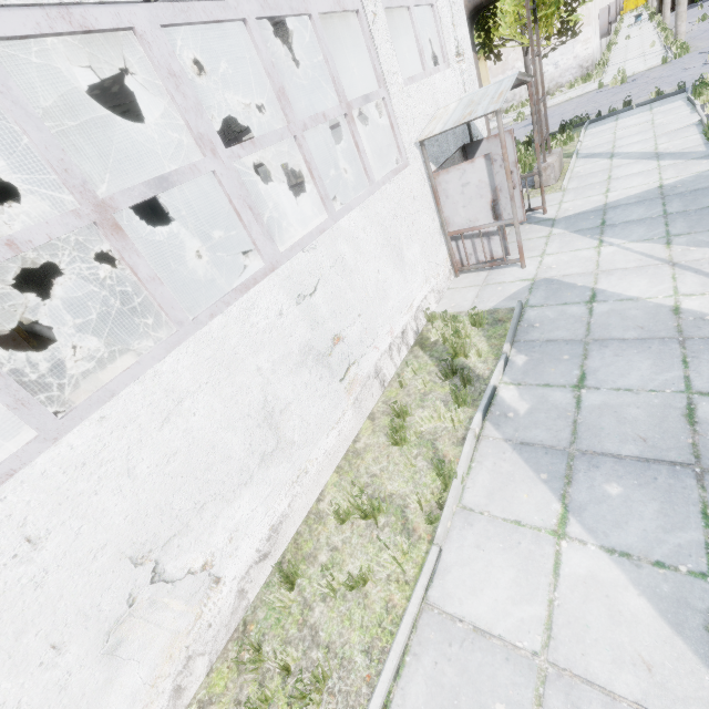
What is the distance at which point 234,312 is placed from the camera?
3752 mm

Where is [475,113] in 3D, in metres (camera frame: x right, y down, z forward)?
(2.11, -4.18, 6.15)

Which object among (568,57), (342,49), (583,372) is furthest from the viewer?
(568,57)

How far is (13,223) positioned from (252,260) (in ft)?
37.2

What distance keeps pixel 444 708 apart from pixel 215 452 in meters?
2.83

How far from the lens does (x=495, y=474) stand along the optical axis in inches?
158

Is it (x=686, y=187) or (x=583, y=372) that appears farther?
(x=686, y=187)

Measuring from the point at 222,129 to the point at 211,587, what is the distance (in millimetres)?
16144

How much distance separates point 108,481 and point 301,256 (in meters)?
3.10

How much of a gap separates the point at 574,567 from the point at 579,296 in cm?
446

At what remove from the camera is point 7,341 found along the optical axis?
7.09 m

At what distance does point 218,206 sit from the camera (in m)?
23.4

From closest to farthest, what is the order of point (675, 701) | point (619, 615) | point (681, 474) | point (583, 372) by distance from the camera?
point (675, 701)
point (619, 615)
point (681, 474)
point (583, 372)

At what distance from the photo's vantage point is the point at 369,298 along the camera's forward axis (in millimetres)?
5672

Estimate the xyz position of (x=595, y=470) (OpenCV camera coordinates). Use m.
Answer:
(2.46, 1.18, 3.62)

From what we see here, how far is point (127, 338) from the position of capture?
15195 mm

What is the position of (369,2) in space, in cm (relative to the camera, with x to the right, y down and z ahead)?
(24, -559, 563)

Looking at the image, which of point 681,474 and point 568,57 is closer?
point 681,474

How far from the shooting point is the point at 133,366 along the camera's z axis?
303 cm

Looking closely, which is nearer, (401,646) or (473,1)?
(401,646)

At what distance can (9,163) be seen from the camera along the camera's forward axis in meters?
11.3

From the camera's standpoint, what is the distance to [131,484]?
299 cm

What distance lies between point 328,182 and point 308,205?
151 cm
